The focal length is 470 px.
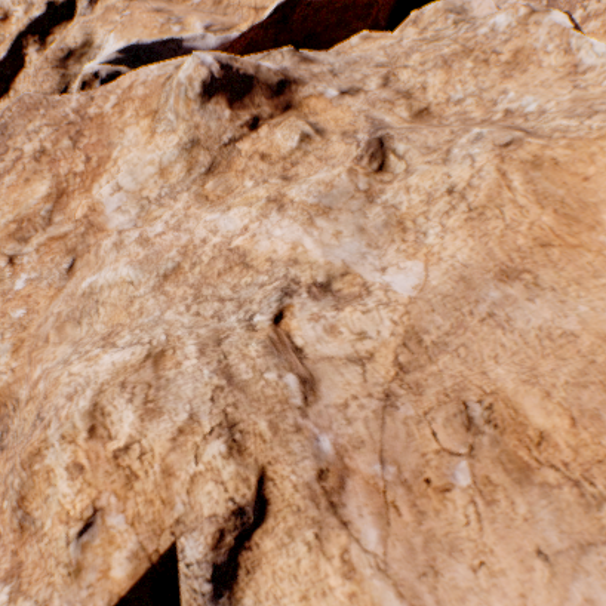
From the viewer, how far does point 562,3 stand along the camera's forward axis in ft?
100

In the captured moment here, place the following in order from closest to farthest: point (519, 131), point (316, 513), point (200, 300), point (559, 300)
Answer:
point (316, 513), point (559, 300), point (200, 300), point (519, 131)

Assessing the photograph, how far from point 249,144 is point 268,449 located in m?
15.3

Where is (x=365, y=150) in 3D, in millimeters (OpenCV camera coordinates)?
(2255, -5787, 20050)

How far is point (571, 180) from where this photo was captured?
15861 mm

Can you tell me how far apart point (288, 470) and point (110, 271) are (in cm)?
1163

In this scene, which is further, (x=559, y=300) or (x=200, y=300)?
(x=200, y=300)

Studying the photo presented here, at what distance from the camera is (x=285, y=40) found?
33722 millimetres

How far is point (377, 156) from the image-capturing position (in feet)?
65.2

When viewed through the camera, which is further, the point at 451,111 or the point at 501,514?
the point at 451,111

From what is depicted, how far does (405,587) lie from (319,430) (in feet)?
13.0

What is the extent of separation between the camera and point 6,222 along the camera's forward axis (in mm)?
21260

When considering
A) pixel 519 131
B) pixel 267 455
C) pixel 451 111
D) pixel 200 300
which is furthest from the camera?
pixel 451 111

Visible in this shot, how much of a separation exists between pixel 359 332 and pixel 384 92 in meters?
14.5

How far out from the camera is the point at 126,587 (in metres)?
9.94

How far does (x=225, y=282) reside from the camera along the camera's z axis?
16663mm

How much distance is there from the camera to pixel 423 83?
24.1 m

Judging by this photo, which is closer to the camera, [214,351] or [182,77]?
[214,351]

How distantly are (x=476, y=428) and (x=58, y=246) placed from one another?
18.2 metres

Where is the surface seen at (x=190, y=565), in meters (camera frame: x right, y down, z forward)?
(-2.72, 6.36, 10.49)

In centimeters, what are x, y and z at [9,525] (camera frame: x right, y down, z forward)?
(-822, 622, 1164)

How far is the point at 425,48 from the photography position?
26.0 m

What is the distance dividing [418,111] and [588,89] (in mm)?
6117
